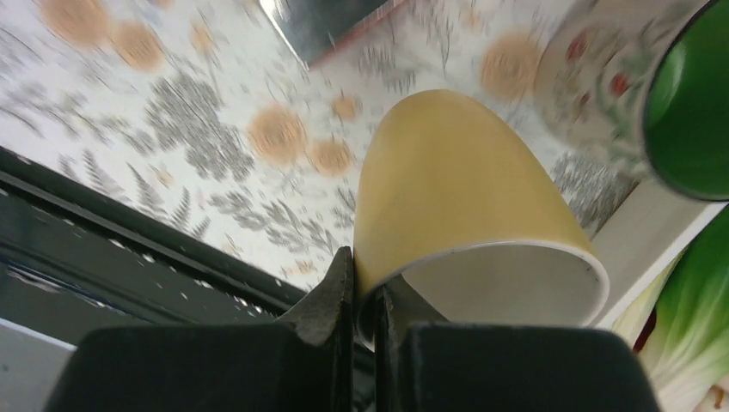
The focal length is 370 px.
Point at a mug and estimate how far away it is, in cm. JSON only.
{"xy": [631, 83], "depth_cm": 16.8}
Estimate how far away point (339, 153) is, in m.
0.277
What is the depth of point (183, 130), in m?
0.267
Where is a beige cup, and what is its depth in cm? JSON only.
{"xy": [467, 225], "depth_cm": 10.1}
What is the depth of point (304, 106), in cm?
26.3
